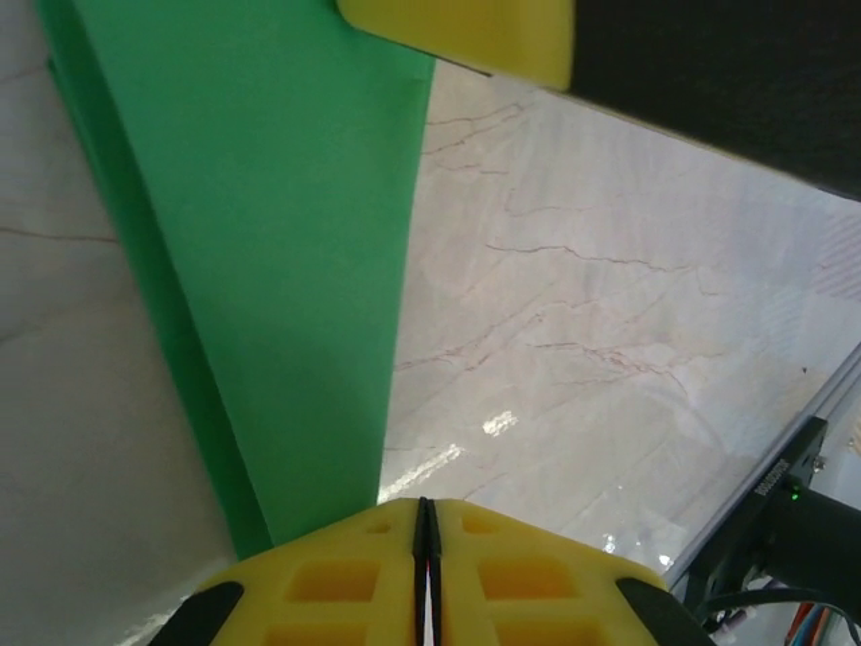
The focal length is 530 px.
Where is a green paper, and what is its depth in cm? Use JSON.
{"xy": [252, 154], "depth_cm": 6.9}
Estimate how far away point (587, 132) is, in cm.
11.7
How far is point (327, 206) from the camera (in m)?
0.08
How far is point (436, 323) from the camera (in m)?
0.10
